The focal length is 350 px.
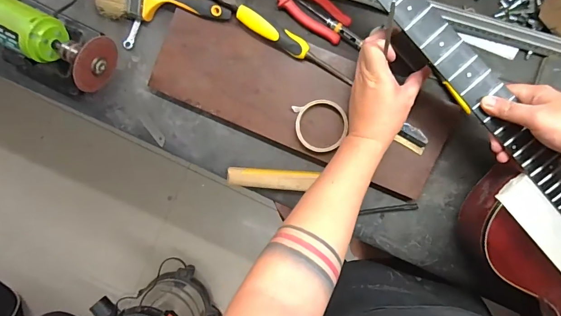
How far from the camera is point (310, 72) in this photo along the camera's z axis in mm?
601

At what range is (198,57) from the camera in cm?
60.4

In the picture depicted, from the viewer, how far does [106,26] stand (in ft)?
2.171

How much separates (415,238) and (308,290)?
327mm

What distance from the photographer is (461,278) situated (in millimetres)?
605

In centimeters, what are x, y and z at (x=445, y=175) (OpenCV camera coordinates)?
(28.8, 3.0, 59.1)

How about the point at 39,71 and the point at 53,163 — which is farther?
the point at 53,163

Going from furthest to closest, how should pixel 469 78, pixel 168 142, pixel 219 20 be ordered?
pixel 168 142 → pixel 219 20 → pixel 469 78

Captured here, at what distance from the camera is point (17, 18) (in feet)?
1.761

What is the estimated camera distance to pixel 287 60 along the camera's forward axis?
591mm

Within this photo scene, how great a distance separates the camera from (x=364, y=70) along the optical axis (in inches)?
18.83

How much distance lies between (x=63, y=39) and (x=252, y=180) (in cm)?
37.0

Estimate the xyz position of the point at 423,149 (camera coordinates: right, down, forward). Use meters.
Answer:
(0.238, -0.014, 0.567)

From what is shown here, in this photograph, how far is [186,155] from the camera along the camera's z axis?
648mm

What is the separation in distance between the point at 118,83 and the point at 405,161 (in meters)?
0.530

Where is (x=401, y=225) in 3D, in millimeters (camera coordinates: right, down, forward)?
(219, 121, 615)

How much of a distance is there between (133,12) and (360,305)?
0.631 m

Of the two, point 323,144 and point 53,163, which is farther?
point 53,163

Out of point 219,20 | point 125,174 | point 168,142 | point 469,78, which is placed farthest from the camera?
point 125,174

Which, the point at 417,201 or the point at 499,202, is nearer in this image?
the point at 499,202

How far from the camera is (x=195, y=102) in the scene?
615mm

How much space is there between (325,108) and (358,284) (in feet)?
1.109

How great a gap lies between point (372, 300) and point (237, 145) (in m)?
0.356
